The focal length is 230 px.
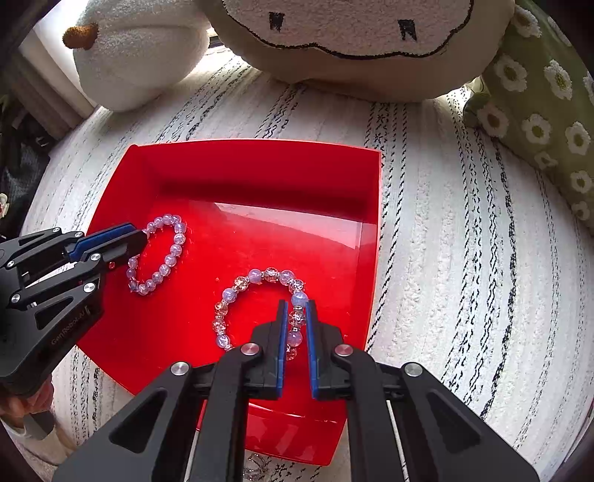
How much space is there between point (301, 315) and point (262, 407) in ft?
0.240

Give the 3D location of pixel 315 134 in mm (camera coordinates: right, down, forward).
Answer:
(19, -107, 198)

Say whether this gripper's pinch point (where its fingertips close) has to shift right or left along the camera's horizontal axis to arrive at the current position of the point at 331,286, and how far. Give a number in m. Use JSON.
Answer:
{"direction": "right", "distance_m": 0.023}

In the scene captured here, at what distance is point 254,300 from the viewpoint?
0.152 meters

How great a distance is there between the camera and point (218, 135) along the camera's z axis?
0.213 meters

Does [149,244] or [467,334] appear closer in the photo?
[467,334]

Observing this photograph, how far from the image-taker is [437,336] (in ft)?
0.432

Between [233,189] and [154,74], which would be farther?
[154,74]

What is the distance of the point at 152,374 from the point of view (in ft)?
0.452

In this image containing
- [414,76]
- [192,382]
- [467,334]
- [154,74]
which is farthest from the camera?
[154,74]

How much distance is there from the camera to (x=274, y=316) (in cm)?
14.7

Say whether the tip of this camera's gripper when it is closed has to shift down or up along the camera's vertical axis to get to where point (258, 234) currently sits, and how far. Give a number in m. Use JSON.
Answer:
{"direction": "up", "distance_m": 0.046}

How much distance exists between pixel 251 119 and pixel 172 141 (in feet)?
0.329

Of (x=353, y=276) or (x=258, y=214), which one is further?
(x=258, y=214)

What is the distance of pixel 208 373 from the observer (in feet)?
0.224

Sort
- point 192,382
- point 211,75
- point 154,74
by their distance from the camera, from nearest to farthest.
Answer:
point 192,382
point 154,74
point 211,75

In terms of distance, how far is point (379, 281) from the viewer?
0.493 feet

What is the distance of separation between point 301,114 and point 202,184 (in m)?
0.124

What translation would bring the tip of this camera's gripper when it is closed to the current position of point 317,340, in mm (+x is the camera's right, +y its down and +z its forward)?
(8, 1, -44)

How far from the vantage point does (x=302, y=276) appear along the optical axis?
155 mm

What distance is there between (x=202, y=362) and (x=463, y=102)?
0.423 m

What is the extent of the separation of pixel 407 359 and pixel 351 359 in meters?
0.091

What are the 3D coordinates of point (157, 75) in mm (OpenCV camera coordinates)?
(-199, -248, 213)

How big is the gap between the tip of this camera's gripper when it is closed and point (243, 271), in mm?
52

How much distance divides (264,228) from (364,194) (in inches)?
3.02

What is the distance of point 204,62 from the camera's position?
11.71 inches

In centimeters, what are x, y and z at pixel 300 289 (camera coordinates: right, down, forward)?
(0.3, 2.8, 14.6)
